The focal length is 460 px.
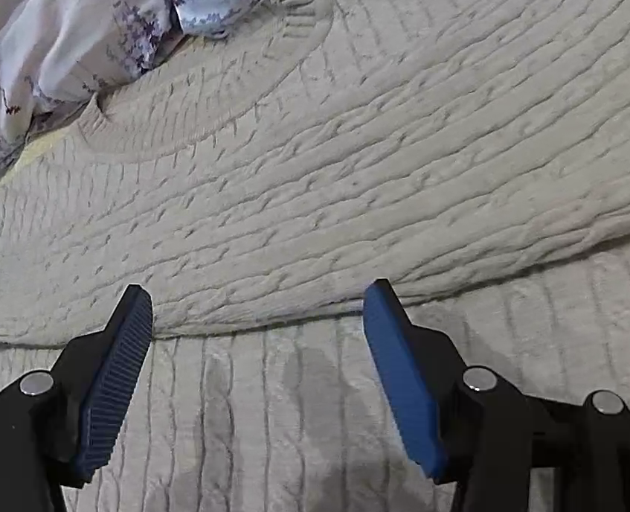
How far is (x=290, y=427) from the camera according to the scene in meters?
0.146

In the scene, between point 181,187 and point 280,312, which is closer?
point 280,312

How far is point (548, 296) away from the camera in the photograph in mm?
125

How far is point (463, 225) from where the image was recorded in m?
0.147

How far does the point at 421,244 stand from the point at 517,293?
0.037 m

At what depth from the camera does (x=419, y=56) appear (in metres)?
0.184

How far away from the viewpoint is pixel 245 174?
8.16 inches

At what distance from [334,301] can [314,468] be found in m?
0.057

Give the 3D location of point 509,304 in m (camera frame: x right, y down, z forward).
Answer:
(0.059, 0.016, 0.131)

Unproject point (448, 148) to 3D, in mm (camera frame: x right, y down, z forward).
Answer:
(50, -38, 162)

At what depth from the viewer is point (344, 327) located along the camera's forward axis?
0.154 m

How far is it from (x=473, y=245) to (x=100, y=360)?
0.111 metres

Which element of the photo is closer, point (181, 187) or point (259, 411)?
point (259, 411)

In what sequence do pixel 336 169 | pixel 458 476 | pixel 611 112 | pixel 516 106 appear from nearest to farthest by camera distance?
pixel 458 476 → pixel 611 112 → pixel 516 106 → pixel 336 169

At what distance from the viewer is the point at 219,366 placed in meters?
0.168

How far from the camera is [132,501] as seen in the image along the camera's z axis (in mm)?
155

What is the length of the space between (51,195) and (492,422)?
0.319 m
